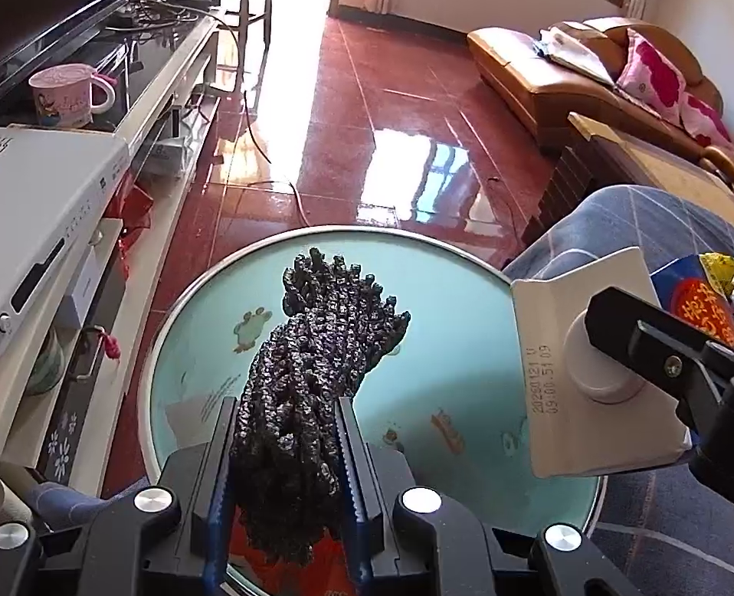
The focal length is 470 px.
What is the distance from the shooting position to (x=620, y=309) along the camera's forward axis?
0.126 meters

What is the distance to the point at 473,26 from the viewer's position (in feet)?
10.428

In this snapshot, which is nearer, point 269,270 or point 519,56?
point 269,270

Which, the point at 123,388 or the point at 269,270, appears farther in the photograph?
the point at 123,388

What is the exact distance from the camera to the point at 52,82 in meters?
0.517

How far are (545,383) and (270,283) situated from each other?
170mm

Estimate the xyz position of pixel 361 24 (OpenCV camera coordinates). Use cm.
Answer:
(3.1, -199.2, 306.7)

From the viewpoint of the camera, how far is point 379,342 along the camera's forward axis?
0.161 meters

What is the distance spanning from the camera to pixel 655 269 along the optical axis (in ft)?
1.101

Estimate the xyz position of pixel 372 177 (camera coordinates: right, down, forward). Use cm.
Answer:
(2.6, -40.2, 155.5)

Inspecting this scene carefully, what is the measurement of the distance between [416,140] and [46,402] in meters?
1.695

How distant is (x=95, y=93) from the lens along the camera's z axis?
607 mm

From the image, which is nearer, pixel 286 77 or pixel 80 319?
pixel 80 319

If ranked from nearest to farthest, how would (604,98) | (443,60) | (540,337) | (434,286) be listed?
(540,337) → (434,286) → (604,98) → (443,60)

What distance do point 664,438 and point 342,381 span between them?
0.101m

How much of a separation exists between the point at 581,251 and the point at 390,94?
6.769 ft

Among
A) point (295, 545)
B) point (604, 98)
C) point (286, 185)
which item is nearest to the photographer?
point (295, 545)

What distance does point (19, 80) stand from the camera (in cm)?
51.5

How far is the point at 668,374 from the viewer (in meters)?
0.108

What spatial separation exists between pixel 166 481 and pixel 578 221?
35.2cm

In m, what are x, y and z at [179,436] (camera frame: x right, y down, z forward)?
(-0.090, 0.069, 0.213)

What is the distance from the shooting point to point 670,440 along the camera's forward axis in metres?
0.117

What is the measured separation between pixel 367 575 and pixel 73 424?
2.075 feet
